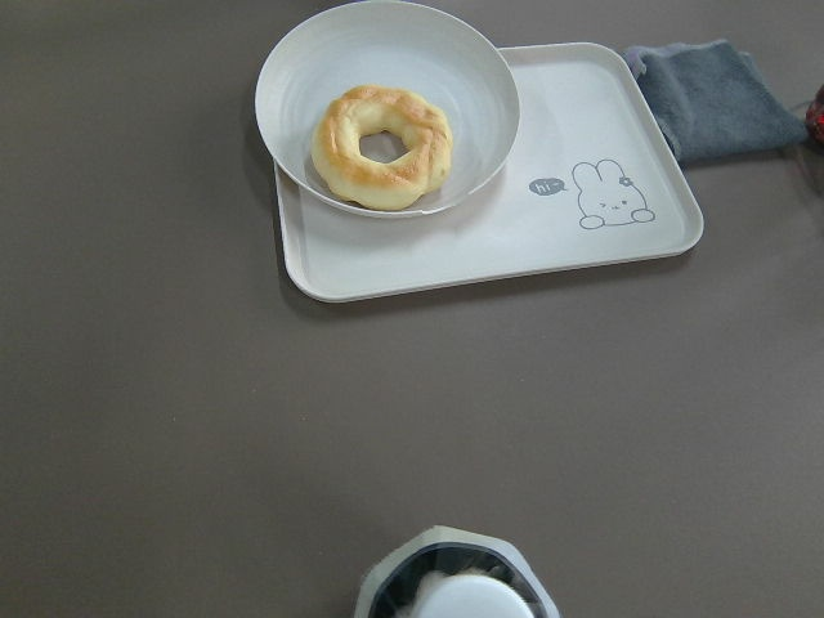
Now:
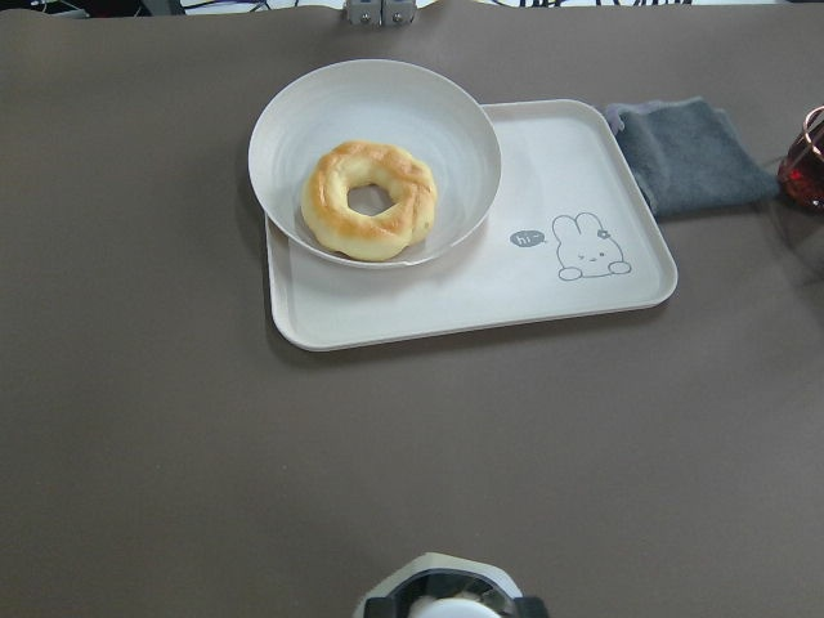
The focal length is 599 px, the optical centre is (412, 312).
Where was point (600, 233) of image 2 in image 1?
[622, 181]
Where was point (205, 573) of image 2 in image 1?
[224, 526]
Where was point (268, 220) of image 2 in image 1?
[278, 168]
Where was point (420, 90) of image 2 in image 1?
[433, 32]
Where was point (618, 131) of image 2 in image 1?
[640, 75]
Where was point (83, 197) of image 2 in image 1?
[84, 148]
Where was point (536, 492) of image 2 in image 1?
[560, 443]
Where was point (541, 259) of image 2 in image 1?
[561, 207]
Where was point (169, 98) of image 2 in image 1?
[170, 45]
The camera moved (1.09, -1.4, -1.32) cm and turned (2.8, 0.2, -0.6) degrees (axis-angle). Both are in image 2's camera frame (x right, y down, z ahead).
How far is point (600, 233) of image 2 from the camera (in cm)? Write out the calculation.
In image 1: (622, 181)
Lens distortion: small
With the camera's turn undone = (622, 181) rotated by (-2.8, -0.2, 0.6) degrees = (619, 214)
Parallax in x = 619 - 600 = 19 px
Pixels from centre = 619 - 412 = 207 px
Depth = (focal length · move right - pixels from centre · move ahead) / parallax = (599 · 1.09 - 207 · (-1.32)) / 19 = (652.91 - (-273.24)) / 19 = 926.15 / 19 = 48.7 cm
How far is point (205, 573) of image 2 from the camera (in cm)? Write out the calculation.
In image 1: (224, 526)
Lens distortion: small
With the camera's turn undone = (224, 526) rotated by (-2.8, -0.2, 0.6) degrees = (216, 558)
Parallax in y = 558 - 573 = -15 px
Pixels from centre = 558 - 312 = 246 px
Depth = (focal length · move down - pixels from centre · move ahead) / parallax = (599 · (-1.4) - 246 · (-1.32)) / (-15) = (-838.6 - (-324.72)) / (-15) = -513.88 / (-15) = 34.3 cm
